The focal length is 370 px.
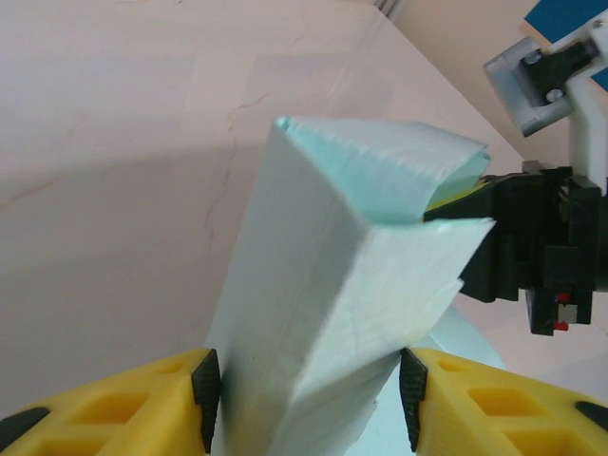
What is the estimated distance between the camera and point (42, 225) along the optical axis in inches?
8.83

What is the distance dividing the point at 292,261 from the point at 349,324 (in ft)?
0.050

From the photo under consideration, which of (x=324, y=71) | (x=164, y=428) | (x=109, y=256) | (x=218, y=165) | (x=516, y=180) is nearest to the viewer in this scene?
(x=164, y=428)

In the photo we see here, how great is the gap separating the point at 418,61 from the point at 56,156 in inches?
23.48

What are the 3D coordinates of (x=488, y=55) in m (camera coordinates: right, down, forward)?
(0.333, -0.310, 0.668)

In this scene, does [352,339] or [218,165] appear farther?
[218,165]

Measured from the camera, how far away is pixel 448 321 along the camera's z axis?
0.813 ft

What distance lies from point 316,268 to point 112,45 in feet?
1.222

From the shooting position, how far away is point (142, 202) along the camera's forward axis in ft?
0.861

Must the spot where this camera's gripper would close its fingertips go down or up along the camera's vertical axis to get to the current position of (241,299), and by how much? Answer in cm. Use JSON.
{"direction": "up", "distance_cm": 1.8}

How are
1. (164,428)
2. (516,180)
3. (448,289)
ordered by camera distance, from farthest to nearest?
(516,180) → (448,289) → (164,428)

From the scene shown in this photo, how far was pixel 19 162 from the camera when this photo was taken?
240 mm

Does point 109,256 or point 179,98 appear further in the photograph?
point 179,98

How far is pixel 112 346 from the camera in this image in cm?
20.4

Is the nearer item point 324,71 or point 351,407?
point 351,407

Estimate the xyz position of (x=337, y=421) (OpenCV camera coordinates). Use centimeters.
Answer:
(0.8, 4.9, 9.5)

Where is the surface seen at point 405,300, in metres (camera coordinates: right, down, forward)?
(0.020, 0.014, 0.073)

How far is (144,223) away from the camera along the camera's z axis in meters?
0.255

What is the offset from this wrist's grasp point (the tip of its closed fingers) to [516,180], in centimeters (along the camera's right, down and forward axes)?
(9.8, -5.7, 8.1)

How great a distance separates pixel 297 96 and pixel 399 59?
28.6 centimetres

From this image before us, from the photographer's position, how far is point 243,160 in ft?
1.081

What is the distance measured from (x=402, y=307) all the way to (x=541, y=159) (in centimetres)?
71.9

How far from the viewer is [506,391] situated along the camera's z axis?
7.0cm

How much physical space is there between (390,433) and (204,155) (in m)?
0.251

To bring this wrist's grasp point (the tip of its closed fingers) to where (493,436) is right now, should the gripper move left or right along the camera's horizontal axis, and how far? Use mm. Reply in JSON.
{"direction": "right", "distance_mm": 26}

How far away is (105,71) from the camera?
31.8 centimetres

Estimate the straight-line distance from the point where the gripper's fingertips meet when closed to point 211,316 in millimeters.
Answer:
159
